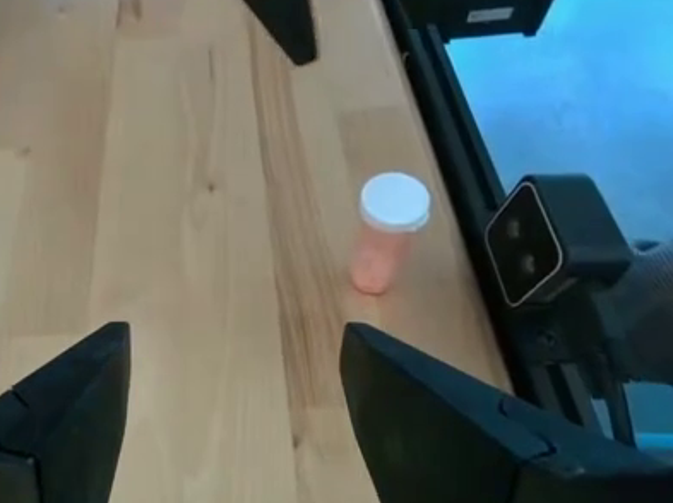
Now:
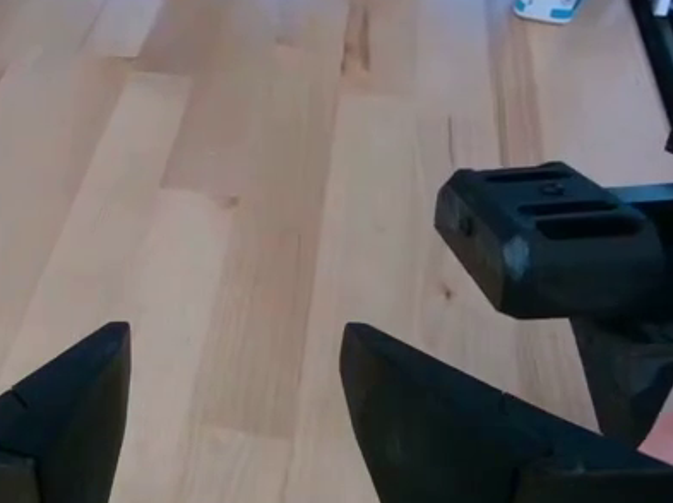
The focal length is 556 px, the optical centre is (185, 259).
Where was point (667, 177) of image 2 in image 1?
[385, 61]
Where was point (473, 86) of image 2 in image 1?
[230, 17]
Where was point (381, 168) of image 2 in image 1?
[153, 99]
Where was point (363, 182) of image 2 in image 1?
[139, 113]
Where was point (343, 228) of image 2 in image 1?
[123, 154]
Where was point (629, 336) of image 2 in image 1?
on the gripper
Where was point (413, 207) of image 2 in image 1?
[182, 125]
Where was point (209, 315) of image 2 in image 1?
[10, 250]
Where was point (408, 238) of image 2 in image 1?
[178, 151]
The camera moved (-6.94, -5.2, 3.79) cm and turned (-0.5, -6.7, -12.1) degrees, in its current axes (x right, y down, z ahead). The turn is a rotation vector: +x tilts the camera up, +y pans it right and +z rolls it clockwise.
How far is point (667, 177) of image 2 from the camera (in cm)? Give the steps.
Match in image 1: (385, 61)
Lens distortion: too large to triangulate
Depth ≈ 30.0 cm
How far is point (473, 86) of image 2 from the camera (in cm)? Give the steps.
Match in image 1: (230, 17)
Lens distortion: small
Without the rotation = (230, 17) rotated by (0.5, 6.7, 12.1) degrees = (348, 28)
Disparity in x = 348 − 473 = -125 px
Pixels from centre = 348 − 185 = 163 px
Depth = (focal length × move right − pixels from centre × move ahead) ÷ disparity = (556 × (-6.94) − 163 × 3.79) ÷ (-125) = (-3858.64 − 617.77) ÷ (-125) = -4476.41 ÷ (-125) = 35.8 cm
